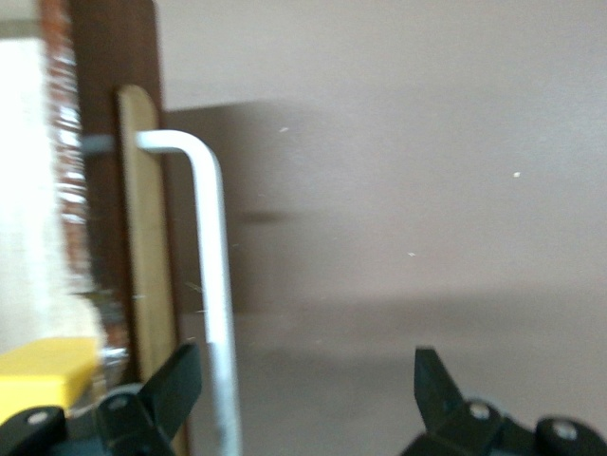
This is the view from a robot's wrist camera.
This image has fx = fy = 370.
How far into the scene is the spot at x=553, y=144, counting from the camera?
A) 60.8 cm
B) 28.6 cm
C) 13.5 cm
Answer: B)
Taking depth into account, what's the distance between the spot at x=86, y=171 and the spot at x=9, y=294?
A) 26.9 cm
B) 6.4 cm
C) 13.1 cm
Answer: C)
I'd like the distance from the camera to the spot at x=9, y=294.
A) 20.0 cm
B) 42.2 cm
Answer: A)
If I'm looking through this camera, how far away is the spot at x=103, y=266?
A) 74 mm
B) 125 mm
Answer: B)
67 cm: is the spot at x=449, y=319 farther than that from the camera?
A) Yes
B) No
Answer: B)
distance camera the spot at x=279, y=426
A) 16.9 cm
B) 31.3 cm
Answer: B)
